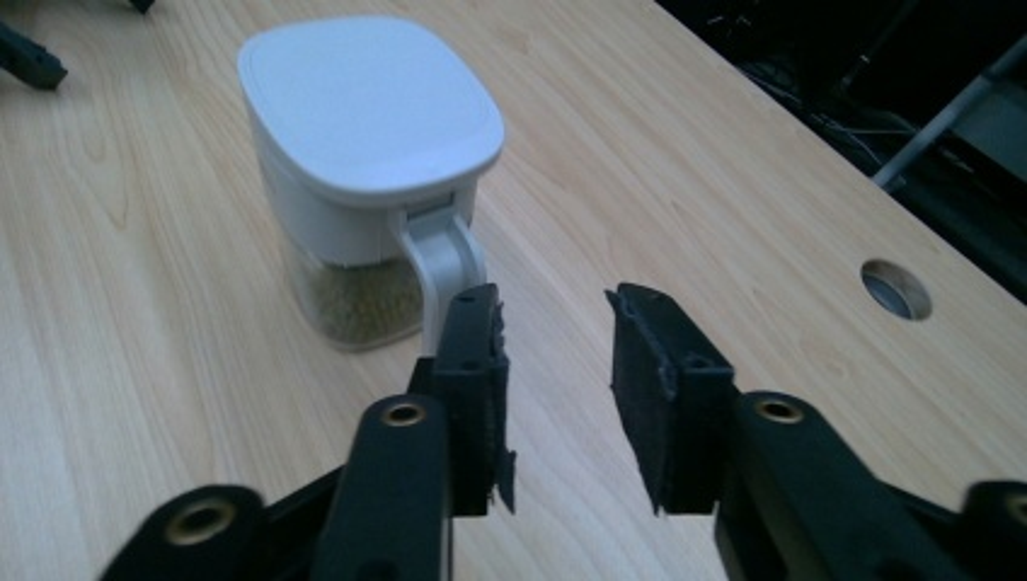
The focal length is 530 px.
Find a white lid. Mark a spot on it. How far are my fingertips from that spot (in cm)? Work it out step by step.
Where the fingertips would meet: at (554, 320), depth ~ 11.2 cm
White lid: at (371, 105), depth ~ 17.1 cm
Forward = object depth - fingertip depth = 17.1 - 11.2 = 5.9 cm
Right of the fingertips ~ -5.5 cm
Down from the fingertips ~ -6.7 cm
Total distance = sqrt(forward**2 + right**2 + down**2) = sqrt(5.9**2 + (-5.5)**2 + (-6.7)**2) = 10.5 cm
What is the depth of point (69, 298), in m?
0.229
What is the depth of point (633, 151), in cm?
36.9
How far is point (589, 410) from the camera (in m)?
0.250
